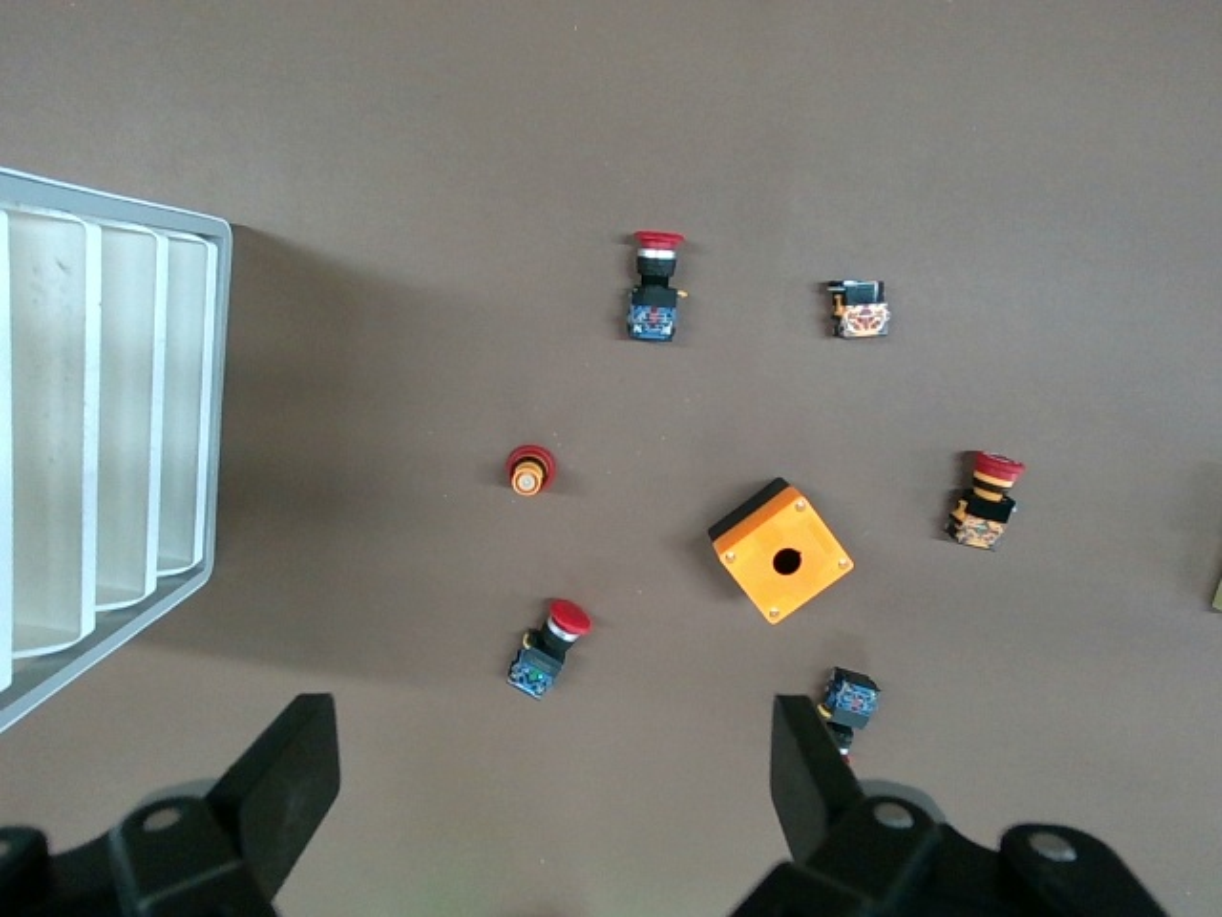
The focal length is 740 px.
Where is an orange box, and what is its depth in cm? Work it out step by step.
Location: (774, 543)
Endpoints: (737, 581), (820, 519)
Apparent size = sqrt((820 - 737)^2 + (581 - 519)^2) = 104 px
Real size ≈ 7.7 cm
Distance from the camera = focal length * real size / apparent size = 740 * 7.7 / 104 = 54.8 cm
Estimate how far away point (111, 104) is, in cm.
52.7
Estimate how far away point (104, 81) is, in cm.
52.3
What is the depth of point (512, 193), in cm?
55.0
